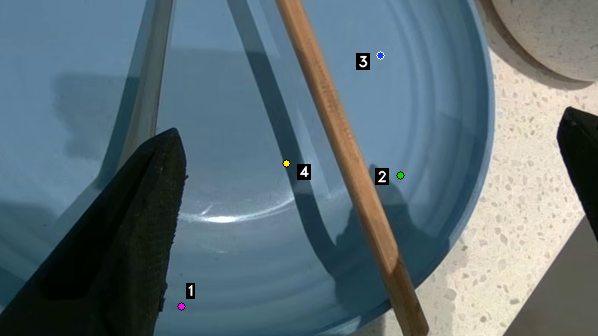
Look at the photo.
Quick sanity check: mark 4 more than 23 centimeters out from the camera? nope
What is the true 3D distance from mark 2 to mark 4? 4.3 centimeters
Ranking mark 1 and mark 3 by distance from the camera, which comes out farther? mark 3
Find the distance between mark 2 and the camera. 17.9 centimeters
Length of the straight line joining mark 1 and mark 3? 11.8 centimeters
